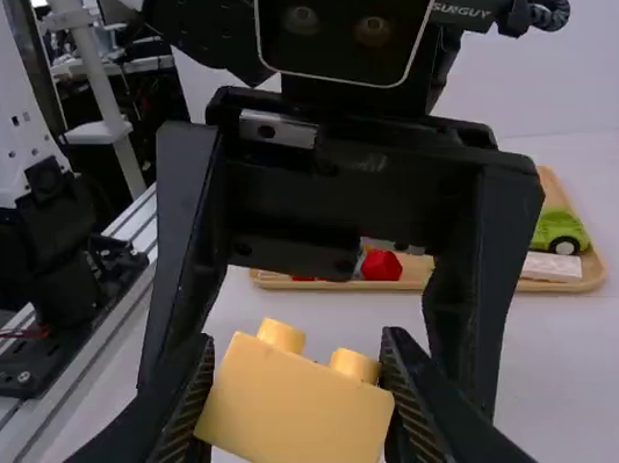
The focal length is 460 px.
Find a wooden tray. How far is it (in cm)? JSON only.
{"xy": [418, 266], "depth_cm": 51.0}
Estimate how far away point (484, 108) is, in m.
0.754
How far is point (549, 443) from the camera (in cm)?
31.9
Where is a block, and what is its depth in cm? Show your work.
Position in the image: (279, 407)
Endpoints: (217, 372), (383, 438)
Size in pixels = √((383 - 217)² + (438 - 372)²) = 179 px
True size ≈ 3.1 cm
Depth = focal length · true size / size in pixels = 460 · 3.1 / 179 = 8.0 cm
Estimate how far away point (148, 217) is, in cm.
66.0
